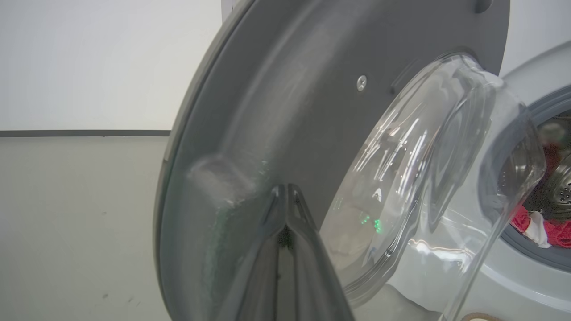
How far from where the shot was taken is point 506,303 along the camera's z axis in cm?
43.7

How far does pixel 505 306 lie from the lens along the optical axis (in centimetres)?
44.1

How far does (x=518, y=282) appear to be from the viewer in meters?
0.424

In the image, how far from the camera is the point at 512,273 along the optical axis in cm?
42.6

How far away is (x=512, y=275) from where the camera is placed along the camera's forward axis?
1.404ft

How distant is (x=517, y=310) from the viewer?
16.84 inches
